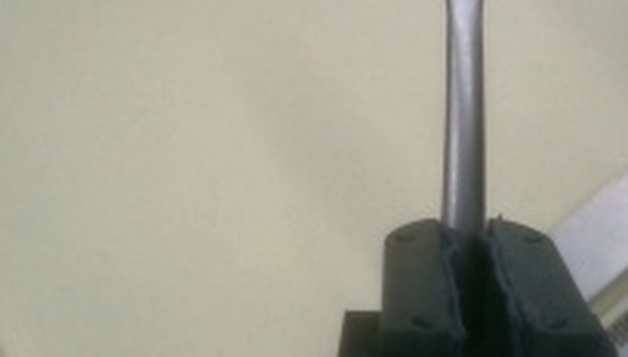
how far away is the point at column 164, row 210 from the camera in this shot 22.8 centimetres or so.
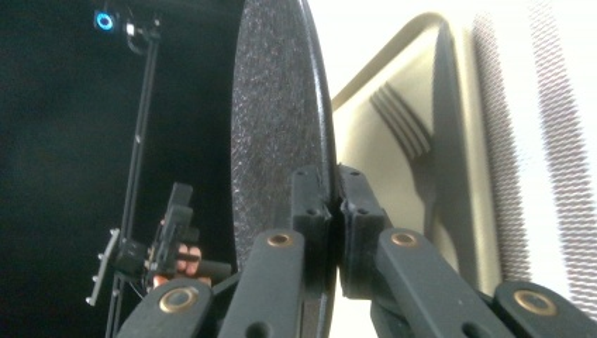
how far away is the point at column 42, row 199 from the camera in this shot 99.8 centimetres or so.
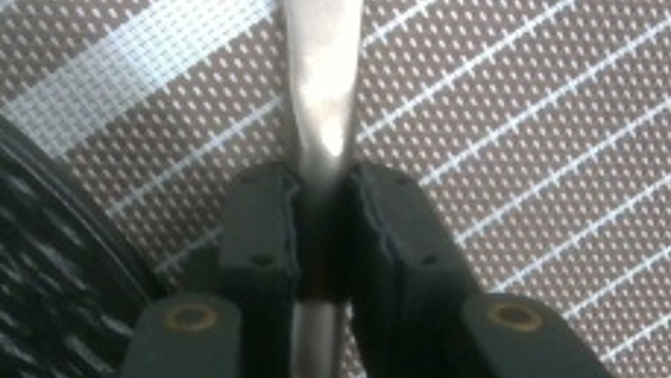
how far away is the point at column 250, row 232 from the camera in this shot 7.6 centimetres or so.
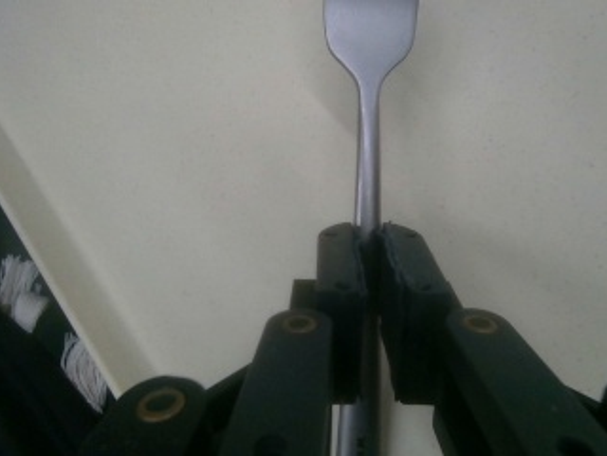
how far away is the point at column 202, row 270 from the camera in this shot 14.9 centimetres or so.
